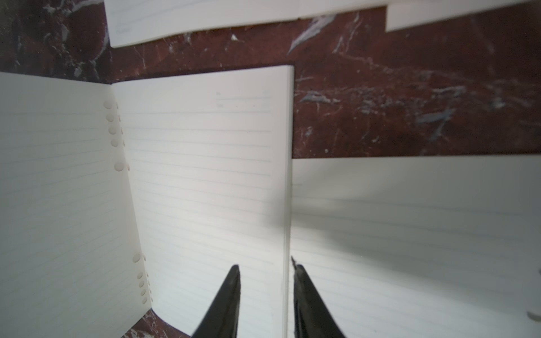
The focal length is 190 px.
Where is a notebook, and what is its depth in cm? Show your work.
Pixel: (145, 170)
Edge pixels: (146, 79), (146, 311)
Apparent size = 311 - 79 = 232 px
Real size ≈ 21.6 cm
Depth = focal length * real size / apparent size = 190 * 21.6 / 232 = 17.7 cm
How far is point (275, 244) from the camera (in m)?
0.126
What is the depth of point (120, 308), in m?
0.175
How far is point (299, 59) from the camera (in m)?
0.099
